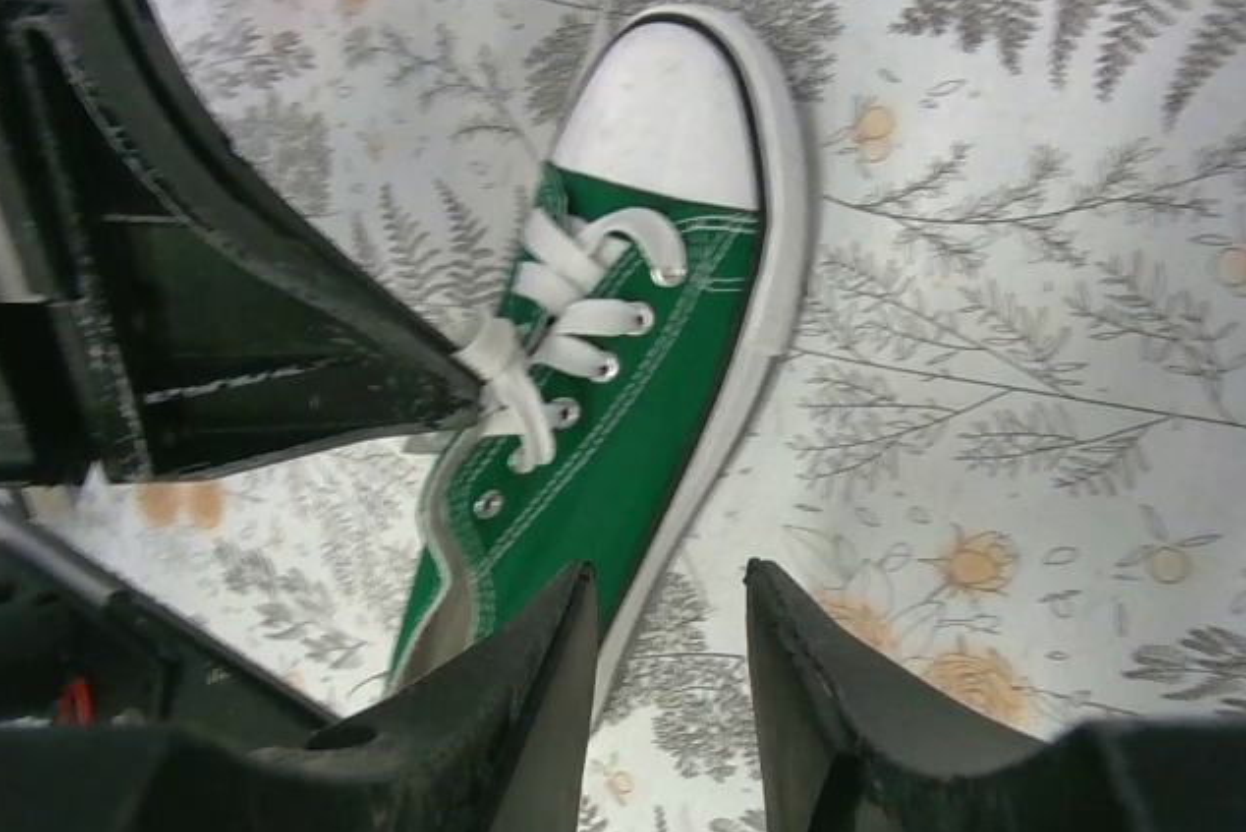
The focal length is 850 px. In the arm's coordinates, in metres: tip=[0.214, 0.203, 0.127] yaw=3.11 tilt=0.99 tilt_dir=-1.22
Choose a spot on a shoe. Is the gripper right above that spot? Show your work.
Shoe: pixel (627, 347)
Spot straight below the gripper: (874, 536)
Offset right in the picture ≈ -0.060 m
Offset up in the picture ≈ 0.057 m
Picture right, in the arm's axes = (cos(yaw), sin(yaw)) = (cos(3.11), sin(3.11)) = (-1.000, 0.032)
Picture up, in the arm's axes = (-sin(yaw), cos(yaw)) = (-0.032, -1.000)
Move = offset right × picture right + offset up × picture up = -0.060 × (-1.000, 0.032) + 0.057 × (-0.032, -1.000) = (0.058, -0.059) m
Target = tip + move = (0.214, 0.203) + (0.058, -0.059) = (0.272, 0.144) m
Distance to move = √(0.058² + (-0.059)²) = 0.083 m
Lined up (within 0.02 m)? 0.083 ≥ 0.02, so no
